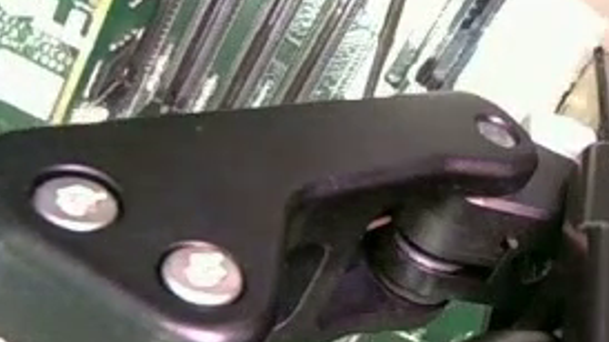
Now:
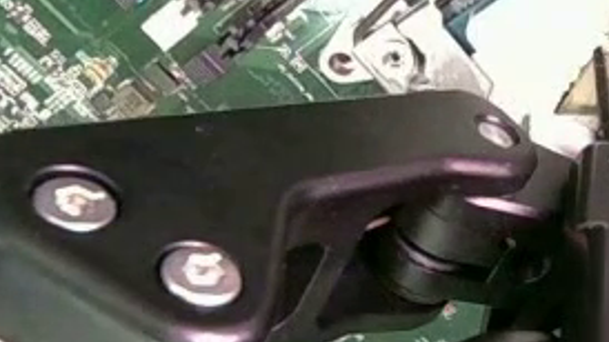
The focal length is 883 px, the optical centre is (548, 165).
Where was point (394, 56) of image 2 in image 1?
hidden
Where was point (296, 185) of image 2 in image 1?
on the gripper
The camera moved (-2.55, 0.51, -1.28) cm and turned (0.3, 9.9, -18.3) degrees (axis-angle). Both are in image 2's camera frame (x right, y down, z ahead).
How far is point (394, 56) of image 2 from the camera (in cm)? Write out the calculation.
Same point in image 1: hidden, so can't triangulate
Estimated depth ~ 18.7 cm
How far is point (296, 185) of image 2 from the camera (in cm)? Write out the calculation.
Same point in image 1: it moves with the camera, so can't triangulate
Estimated depth ~ 8.6 cm
